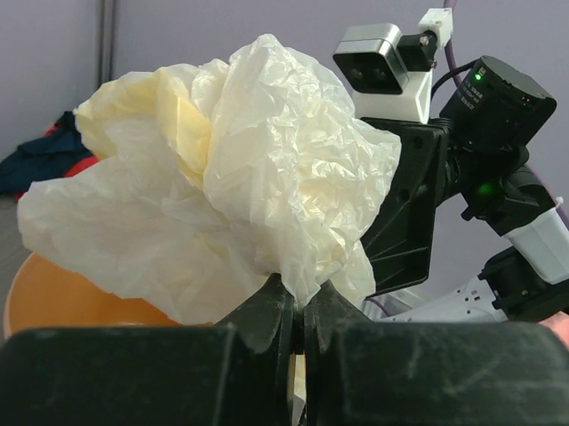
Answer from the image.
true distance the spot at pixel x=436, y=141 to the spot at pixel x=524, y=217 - 6.8in
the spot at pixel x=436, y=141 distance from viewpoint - 8.6in
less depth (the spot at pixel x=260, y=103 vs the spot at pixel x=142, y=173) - the spot at pixel x=260, y=103
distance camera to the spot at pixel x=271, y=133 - 4.5in
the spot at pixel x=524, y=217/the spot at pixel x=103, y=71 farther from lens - the spot at pixel x=103, y=71
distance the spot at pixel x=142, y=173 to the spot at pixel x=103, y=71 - 34.3in
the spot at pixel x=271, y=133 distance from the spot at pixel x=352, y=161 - 1.2in
